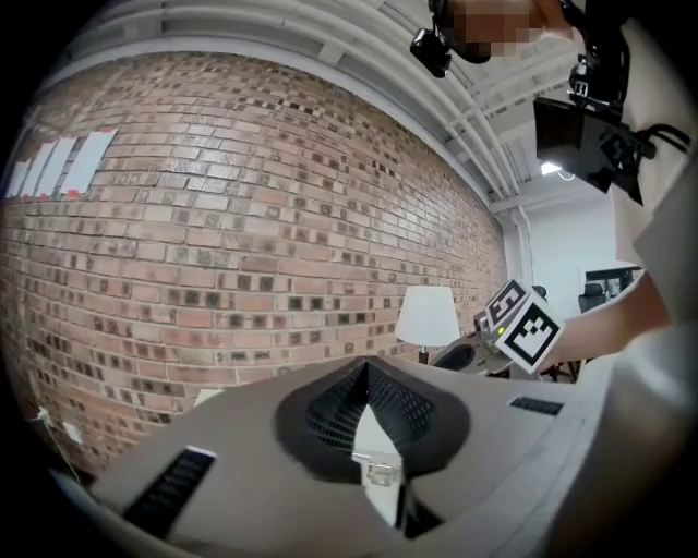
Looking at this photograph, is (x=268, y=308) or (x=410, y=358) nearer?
(x=268, y=308)

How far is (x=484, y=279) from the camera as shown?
145.7 cm

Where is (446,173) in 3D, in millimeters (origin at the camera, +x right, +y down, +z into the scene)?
(806, -900, 1225)

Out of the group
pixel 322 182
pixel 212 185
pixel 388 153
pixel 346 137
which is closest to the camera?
pixel 212 185

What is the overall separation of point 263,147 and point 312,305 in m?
0.62

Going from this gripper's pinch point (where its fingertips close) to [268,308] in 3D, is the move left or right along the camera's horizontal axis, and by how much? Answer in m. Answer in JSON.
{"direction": "left", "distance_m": 0.282}

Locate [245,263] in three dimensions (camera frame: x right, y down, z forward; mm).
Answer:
(-337, -35, 449)

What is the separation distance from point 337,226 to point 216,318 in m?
0.52

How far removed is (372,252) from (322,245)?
8.97 inches

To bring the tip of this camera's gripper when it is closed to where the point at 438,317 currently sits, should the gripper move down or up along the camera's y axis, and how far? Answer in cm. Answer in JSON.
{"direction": "down", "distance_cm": 7.3}

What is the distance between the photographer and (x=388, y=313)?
0.73 meters

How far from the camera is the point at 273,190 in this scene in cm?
50.0

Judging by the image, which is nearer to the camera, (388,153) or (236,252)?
(236,252)

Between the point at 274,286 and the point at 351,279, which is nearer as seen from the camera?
the point at 274,286

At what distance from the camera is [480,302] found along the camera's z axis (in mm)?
1346

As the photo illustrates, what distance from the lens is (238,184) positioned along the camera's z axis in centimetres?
43.8

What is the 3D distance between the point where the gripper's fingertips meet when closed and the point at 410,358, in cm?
82.9

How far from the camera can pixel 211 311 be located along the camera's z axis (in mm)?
383

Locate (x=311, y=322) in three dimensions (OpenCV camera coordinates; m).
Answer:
(-0.154, 0.165, 0.545)

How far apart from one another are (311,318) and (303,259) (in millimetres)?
205

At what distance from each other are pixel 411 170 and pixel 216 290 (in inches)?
46.58

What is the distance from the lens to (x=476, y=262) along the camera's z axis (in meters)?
1.35

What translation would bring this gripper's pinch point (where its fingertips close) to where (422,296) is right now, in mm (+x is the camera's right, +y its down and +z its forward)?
(194, 15, 368)

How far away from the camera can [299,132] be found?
556mm

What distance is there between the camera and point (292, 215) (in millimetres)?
536

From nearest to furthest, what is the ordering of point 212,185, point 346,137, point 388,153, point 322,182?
point 212,185 < point 322,182 < point 346,137 < point 388,153

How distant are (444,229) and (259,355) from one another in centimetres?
126.0
